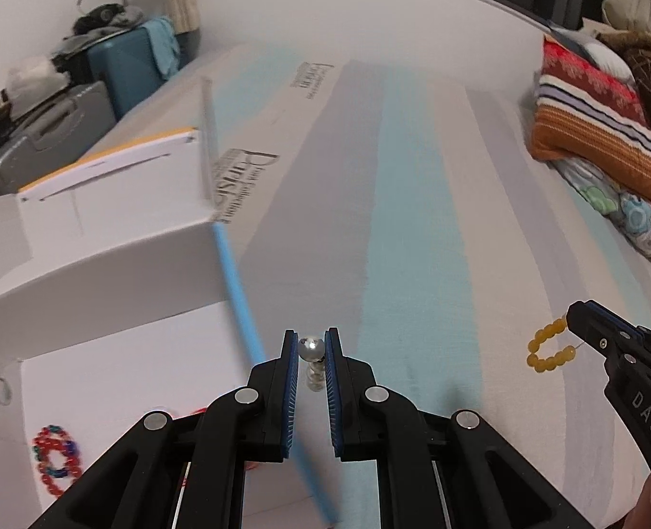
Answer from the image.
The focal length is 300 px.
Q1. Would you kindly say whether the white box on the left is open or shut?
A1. The white box is open.

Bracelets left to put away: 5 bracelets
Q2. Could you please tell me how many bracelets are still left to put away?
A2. There are 5 bracelets left to put away.

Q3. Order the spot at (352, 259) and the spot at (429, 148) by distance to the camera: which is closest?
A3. the spot at (352, 259)

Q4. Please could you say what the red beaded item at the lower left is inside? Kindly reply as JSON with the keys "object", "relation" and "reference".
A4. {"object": "red beaded item", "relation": "in", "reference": "white box"}

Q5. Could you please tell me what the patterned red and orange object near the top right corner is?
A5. A cushion

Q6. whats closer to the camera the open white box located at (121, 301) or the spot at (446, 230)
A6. the open white box located at (121, 301)

